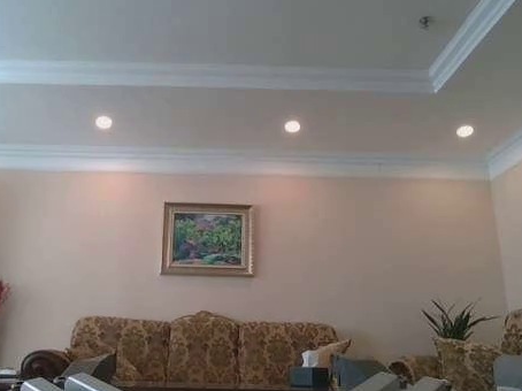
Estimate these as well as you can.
- Check whether the wall painting measures more than 110 centimetres from side to side. (yes/no)
= No.
- what is distance of the potted plant to the camera
In cm, please. Just the number.
= 340
- Camera distance of the wall painting, in cm? Just the number.
= 386
